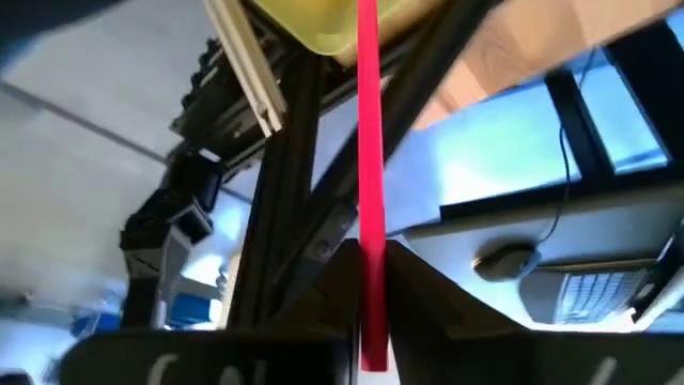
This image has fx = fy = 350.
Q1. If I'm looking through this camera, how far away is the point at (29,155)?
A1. 182.6 centimeters

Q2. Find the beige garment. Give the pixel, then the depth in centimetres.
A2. Not found

